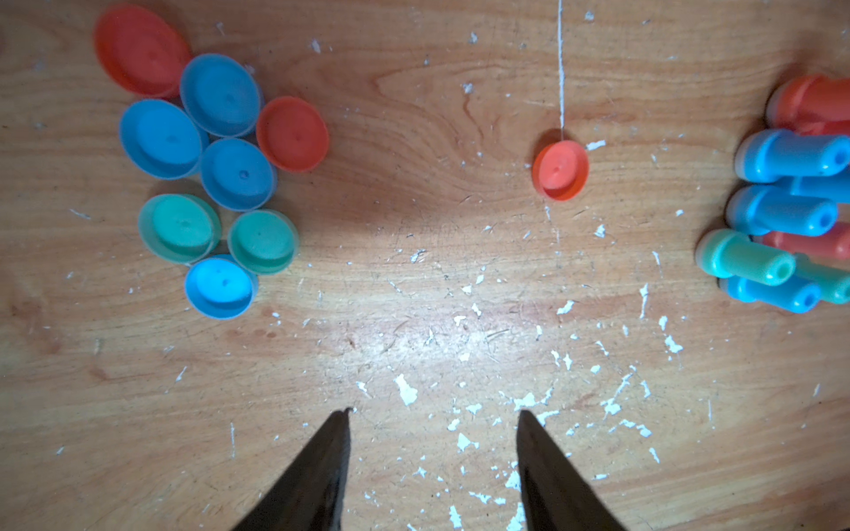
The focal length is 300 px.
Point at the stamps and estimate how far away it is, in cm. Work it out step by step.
Position in the image: (782, 216)
Opposite edges: (781, 232), (782, 188)
Apparent size = sqrt((782 - 781)^2 + (232 - 188)^2) = 44 px
Actual size ≈ 2.2 cm
Distance from the camera = focal length * actual size / apparent size = 300 * 2.2 / 44 = 15.0 cm
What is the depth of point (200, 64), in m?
0.108
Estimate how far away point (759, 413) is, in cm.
23.4
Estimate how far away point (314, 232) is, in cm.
13.7
